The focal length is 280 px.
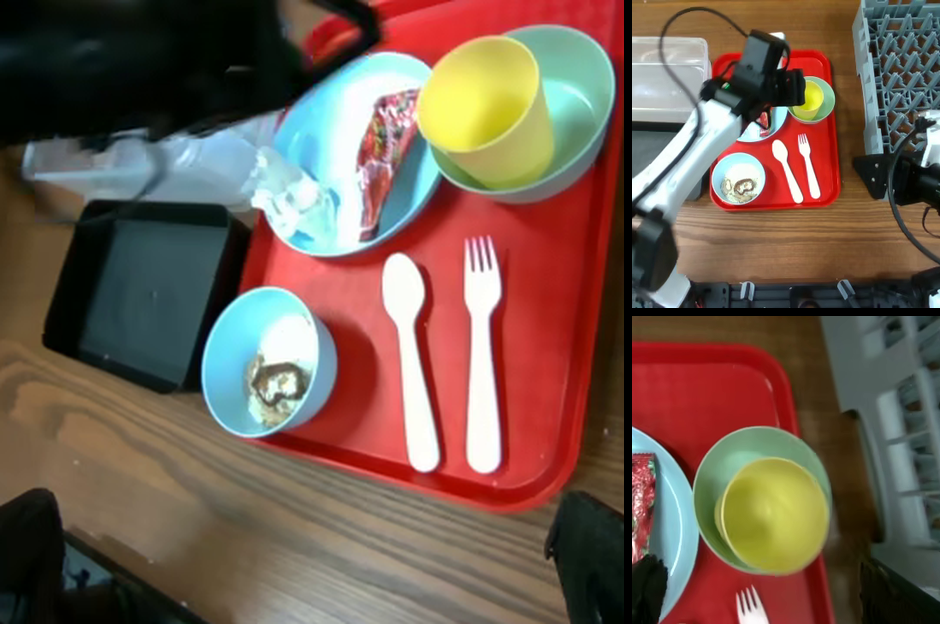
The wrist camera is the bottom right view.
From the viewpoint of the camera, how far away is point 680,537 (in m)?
0.223

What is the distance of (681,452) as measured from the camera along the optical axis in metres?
0.248

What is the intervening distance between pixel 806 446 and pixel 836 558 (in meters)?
0.134

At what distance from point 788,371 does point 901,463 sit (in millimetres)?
155

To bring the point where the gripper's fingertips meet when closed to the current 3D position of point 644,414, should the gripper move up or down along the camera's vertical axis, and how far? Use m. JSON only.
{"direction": "up", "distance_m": 0.084}

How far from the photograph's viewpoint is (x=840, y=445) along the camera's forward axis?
1.068 feet

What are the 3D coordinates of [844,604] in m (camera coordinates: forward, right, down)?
(0.297, 0.061, 0.142)

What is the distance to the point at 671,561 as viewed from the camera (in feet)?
0.726

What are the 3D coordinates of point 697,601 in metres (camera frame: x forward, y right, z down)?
(0.234, -0.077, 0.114)

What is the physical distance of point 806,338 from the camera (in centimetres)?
33.1

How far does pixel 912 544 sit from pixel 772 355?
24.1 centimetres

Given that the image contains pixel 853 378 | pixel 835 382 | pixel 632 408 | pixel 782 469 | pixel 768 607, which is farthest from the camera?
pixel 835 382

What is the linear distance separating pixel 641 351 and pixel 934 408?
0.262 m

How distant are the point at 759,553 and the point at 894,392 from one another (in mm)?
187

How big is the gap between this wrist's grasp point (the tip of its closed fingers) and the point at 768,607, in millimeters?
190

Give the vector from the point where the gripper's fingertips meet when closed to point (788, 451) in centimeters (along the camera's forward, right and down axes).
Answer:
(15.8, 1.2, -5.1)

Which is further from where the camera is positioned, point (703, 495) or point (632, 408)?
point (632, 408)

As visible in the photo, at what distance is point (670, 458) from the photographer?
0.730 ft

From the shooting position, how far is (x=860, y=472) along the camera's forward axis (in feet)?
1.086

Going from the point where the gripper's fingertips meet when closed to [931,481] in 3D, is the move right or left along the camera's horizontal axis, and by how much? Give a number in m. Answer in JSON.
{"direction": "right", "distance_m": 0.135}

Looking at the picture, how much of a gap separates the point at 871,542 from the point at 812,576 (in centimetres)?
8.5

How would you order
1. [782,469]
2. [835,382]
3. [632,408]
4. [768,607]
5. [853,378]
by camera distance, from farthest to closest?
[835,382] → [853,378] → [768,607] → [632,408] → [782,469]

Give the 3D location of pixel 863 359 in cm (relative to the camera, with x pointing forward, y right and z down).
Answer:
(28.4, 7.7, -11.0)

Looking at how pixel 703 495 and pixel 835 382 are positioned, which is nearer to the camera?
pixel 703 495

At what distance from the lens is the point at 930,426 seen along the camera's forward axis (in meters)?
0.240

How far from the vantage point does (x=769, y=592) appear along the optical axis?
0.262 m

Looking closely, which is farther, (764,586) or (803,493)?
(764,586)
